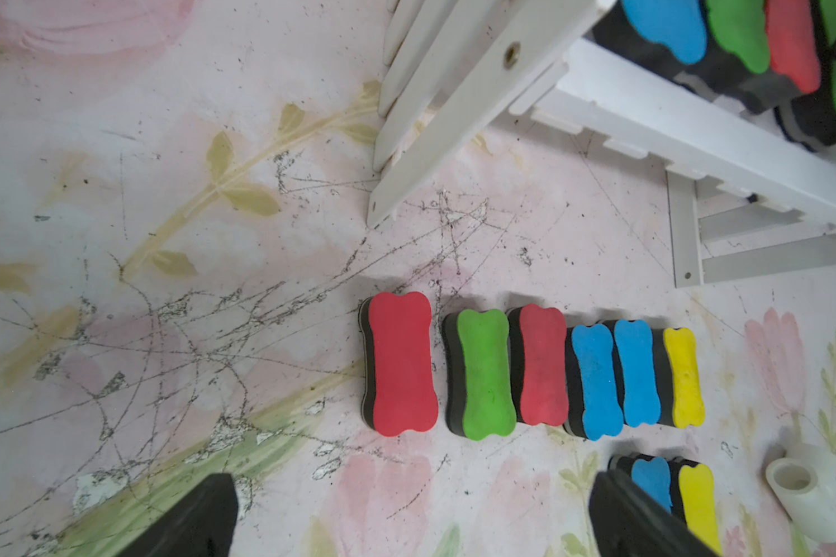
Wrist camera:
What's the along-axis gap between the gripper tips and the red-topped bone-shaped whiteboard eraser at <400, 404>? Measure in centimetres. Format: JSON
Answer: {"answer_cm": 8.9}
